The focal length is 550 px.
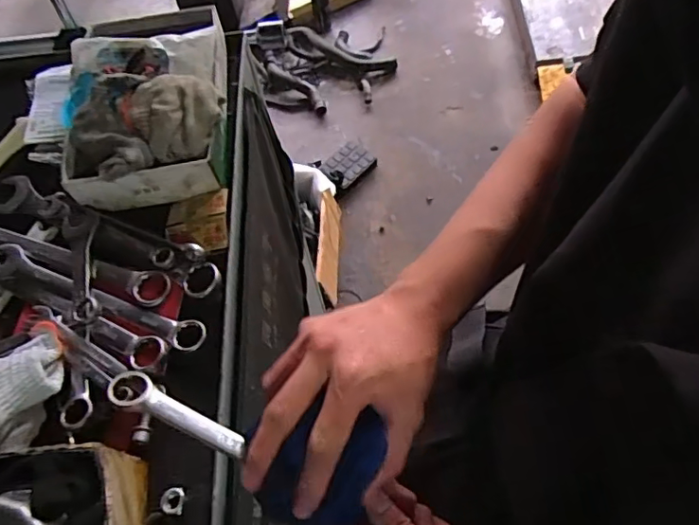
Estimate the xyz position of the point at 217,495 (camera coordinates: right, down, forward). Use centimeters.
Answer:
(-9.4, 16.6, 39.5)

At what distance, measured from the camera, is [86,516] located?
334 mm

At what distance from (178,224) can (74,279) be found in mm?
102

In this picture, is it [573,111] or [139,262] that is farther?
[139,262]

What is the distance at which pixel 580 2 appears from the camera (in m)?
1.844

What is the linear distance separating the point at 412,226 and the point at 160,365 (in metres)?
1.297

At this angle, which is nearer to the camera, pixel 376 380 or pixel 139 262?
pixel 376 380

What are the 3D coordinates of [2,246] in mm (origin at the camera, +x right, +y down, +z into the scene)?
(-322, -15, 513)

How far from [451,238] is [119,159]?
304 millimetres

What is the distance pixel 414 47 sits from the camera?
1.991 metres

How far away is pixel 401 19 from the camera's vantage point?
6.788 ft

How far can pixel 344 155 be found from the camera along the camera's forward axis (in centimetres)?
176.5

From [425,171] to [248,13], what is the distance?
3.157ft

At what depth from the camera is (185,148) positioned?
506 millimetres

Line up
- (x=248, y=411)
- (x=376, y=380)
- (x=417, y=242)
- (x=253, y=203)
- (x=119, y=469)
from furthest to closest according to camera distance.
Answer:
1. (x=417, y=242)
2. (x=253, y=203)
3. (x=248, y=411)
4. (x=119, y=469)
5. (x=376, y=380)

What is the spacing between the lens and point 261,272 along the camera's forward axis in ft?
1.821

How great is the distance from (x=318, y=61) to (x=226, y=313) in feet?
5.600

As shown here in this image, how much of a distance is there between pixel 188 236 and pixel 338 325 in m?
0.219

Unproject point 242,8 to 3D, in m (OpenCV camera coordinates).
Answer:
(-0.398, -0.949, 2.064)

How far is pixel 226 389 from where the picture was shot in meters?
0.446

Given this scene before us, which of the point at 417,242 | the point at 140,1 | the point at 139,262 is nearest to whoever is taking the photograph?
the point at 139,262

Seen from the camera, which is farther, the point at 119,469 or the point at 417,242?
the point at 417,242

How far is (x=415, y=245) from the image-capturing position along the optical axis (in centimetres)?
165.9
